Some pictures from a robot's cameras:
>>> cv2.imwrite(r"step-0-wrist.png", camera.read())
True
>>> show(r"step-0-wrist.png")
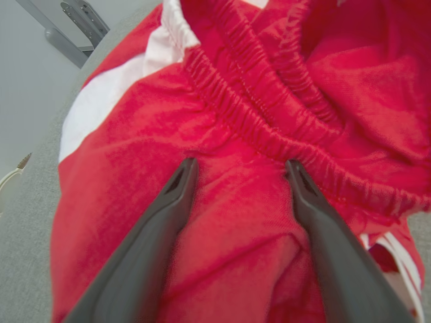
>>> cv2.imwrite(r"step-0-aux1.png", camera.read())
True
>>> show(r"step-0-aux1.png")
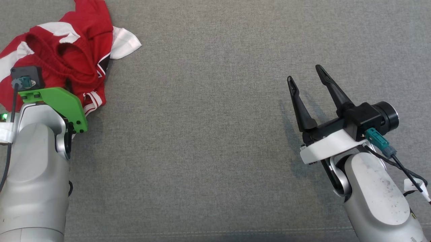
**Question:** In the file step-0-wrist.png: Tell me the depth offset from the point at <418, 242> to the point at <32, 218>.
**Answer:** 9.1 cm

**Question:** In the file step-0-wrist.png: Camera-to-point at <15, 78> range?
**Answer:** 52.0 cm

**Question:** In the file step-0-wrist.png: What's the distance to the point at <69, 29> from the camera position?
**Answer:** 62.2 cm

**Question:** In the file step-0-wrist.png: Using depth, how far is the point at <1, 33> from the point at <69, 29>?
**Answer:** 18.2 cm

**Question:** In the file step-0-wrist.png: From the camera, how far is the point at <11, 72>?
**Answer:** 50.8 cm

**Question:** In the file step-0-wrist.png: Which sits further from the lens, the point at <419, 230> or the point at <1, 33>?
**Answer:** The point at <1, 33>

